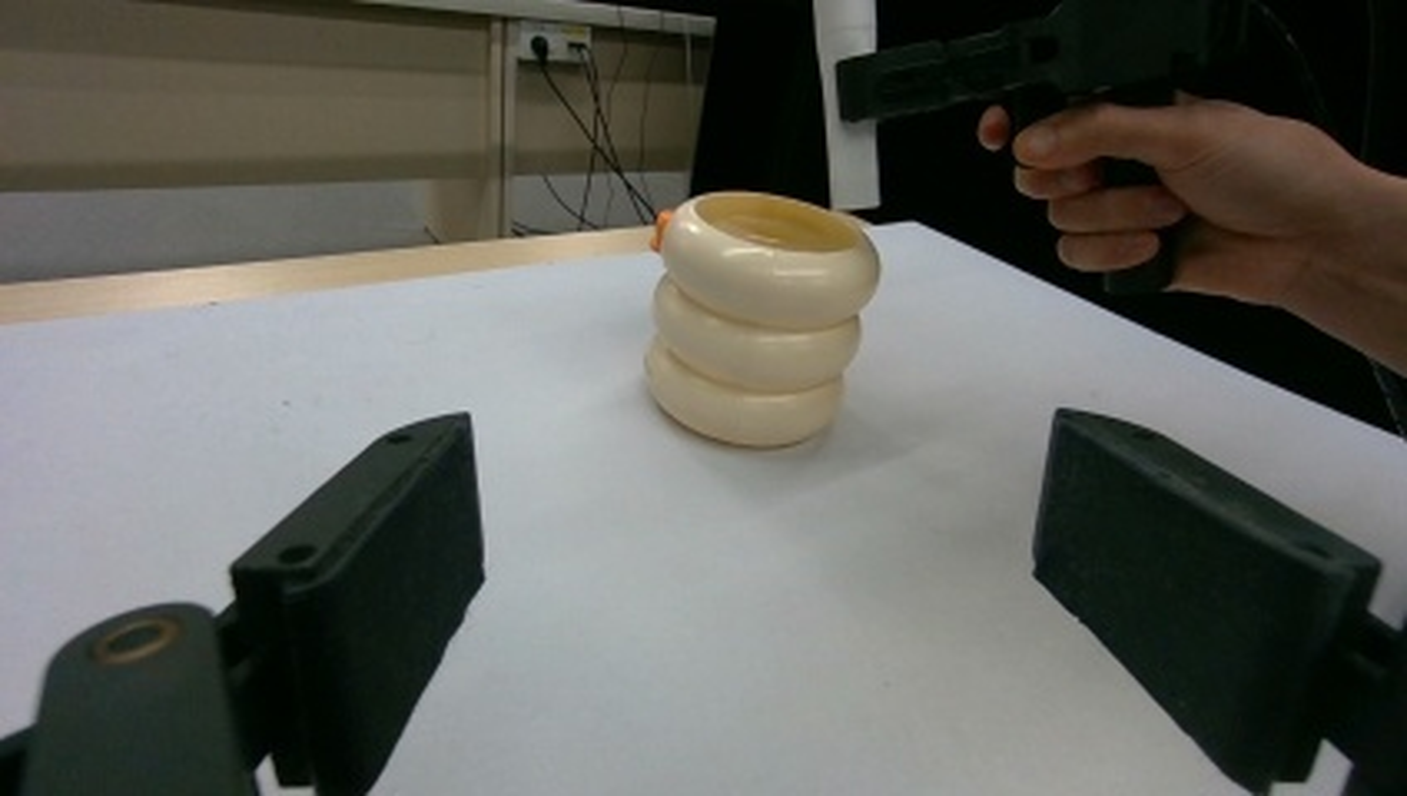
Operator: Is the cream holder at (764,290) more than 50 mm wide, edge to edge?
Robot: Yes.
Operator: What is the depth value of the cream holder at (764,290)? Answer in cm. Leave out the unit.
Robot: 29.9
